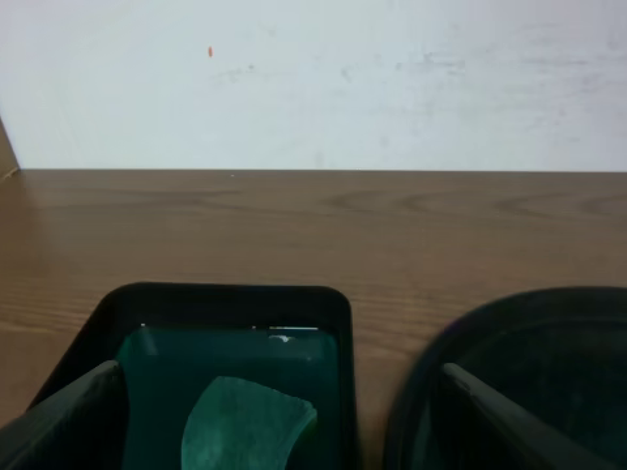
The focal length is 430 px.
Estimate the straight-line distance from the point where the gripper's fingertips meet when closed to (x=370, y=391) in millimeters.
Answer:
216

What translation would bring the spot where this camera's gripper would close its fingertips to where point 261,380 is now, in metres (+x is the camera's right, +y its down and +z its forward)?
(-0.028, 0.069, 0.202)

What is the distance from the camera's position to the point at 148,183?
1.961 feet

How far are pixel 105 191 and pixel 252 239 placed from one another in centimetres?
26.6

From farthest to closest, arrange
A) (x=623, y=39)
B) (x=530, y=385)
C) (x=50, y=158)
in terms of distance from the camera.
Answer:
(x=50, y=158) → (x=623, y=39) → (x=530, y=385)

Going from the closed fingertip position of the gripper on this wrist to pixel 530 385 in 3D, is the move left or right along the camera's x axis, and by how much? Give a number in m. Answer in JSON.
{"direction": "right", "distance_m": 0.152}

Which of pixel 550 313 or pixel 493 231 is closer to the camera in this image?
pixel 550 313

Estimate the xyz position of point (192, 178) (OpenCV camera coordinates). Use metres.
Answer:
(-0.178, -0.083, 0.611)

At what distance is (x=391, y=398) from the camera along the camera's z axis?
28.6 centimetres

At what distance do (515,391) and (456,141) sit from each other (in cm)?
37.7

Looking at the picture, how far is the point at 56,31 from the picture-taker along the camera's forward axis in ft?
1.808

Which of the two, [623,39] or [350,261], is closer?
[350,261]

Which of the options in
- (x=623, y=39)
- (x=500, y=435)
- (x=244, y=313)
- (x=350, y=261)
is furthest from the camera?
(x=623, y=39)

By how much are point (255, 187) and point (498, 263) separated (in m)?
0.316

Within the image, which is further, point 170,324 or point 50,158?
point 50,158

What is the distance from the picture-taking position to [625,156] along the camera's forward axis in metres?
0.582

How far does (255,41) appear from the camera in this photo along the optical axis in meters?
0.535

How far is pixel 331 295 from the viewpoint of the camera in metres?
0.317

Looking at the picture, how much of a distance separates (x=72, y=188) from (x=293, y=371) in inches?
18.67

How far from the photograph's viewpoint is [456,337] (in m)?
0.316

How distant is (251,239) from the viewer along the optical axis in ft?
1.515

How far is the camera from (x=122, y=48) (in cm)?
55.6

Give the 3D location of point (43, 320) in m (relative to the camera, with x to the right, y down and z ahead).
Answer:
(-0.237, 0.075, 0.353)

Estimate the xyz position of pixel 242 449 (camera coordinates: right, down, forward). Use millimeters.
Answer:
(-38, 115, 224)

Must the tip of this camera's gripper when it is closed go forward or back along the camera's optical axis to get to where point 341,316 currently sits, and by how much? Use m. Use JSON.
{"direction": "forward", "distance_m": 0.222}

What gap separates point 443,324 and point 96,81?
21.99 inches
